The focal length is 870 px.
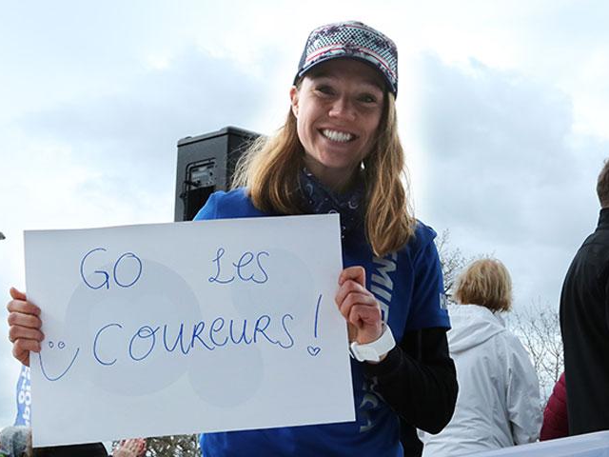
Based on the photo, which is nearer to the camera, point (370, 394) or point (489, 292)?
point (370, 394)

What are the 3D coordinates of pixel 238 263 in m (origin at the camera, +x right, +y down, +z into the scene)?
(-0.13, 0.07, 1.73)

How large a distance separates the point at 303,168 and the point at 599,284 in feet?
5.54

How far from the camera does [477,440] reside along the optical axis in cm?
365

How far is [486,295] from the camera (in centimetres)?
399

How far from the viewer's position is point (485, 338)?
3819 mm

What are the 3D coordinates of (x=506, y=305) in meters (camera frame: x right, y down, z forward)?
(0.93, 0.35, 4.02)

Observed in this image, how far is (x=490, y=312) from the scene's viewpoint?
3.98m

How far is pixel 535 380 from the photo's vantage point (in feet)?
12.5

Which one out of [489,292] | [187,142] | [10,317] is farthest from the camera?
[187,142]

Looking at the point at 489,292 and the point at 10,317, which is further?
the point at 489,292

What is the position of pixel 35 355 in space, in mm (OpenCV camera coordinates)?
(-511, 242, 1631)

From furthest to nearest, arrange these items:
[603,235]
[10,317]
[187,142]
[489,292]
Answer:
[187,142], [489,292], [603,235], [10,317]

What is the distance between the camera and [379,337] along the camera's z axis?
164cm

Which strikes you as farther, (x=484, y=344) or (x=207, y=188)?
(x=207, y=188)

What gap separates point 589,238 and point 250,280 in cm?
205

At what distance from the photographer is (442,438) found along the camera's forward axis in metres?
3.72

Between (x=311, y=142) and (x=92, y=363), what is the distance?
637mm

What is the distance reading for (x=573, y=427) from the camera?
326 centimetres

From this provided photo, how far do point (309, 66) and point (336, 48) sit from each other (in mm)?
70

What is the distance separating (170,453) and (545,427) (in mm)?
17719

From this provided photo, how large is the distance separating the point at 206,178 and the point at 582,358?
217 cm

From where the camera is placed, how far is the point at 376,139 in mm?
1888
